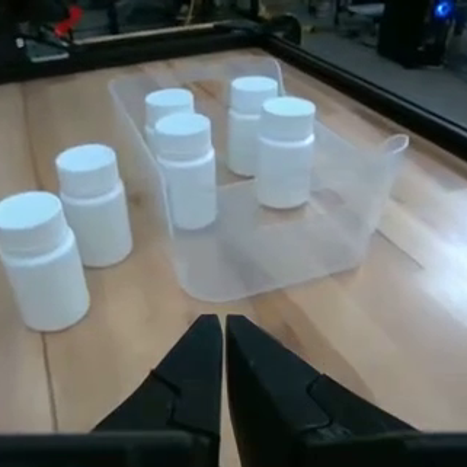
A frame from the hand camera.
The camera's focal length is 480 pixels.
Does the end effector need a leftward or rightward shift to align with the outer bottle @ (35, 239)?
left
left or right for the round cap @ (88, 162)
left
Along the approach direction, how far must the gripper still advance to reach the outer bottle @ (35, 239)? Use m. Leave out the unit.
0.127
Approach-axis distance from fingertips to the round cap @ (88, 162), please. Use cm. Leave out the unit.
18.5
